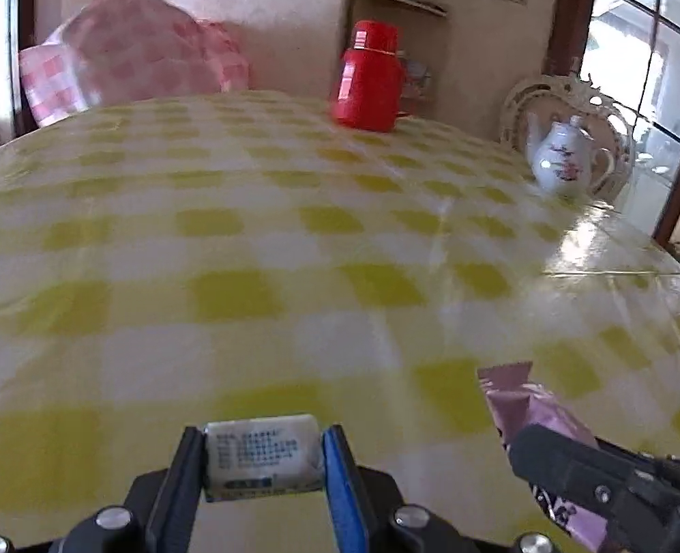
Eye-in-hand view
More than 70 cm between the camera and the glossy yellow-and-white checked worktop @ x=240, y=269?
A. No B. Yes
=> A
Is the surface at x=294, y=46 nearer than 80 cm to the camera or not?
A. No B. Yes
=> A
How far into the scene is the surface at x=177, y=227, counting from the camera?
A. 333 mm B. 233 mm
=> A
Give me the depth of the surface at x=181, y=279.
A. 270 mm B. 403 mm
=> A
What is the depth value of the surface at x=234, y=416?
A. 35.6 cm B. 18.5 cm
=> B
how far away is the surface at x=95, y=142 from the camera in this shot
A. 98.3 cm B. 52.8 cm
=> B
